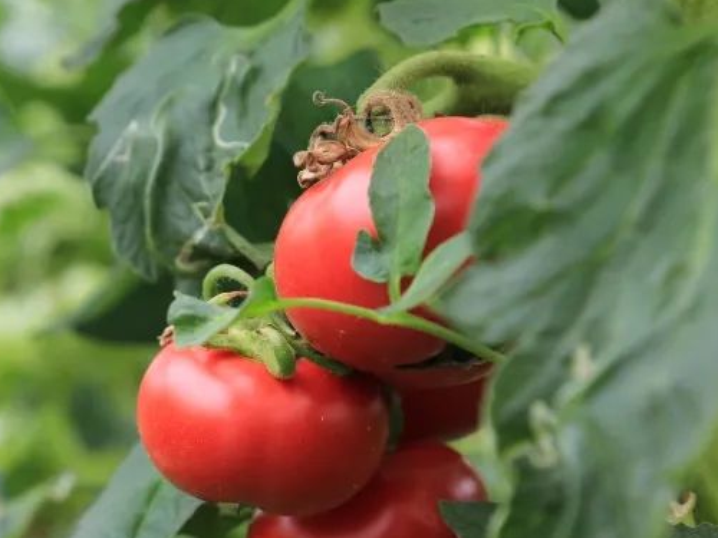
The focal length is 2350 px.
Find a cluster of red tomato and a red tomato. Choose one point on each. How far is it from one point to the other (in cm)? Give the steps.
Cluster of red tomato: pixel (339, 425), depth ≈ 66.6 cm
Red tomato: pixel (259, 429), depth ≈ 65.4 cm
Offset in the image plane ≈ 2.3 cm
Depth offset = 66.6 - 65.4 = 1.2 cm
Total distance = sqrt(offset in the image plane^2 + depth offset^2) = sqrt(2.3^2 + 1.2^2) = 2.6 cm
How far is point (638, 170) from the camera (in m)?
0.53
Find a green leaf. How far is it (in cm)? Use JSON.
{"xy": [602, 365], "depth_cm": 51.0}
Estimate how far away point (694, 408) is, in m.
0.49
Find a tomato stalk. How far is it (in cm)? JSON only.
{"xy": [464, 79], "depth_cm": 67.4}
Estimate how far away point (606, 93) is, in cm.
53.1
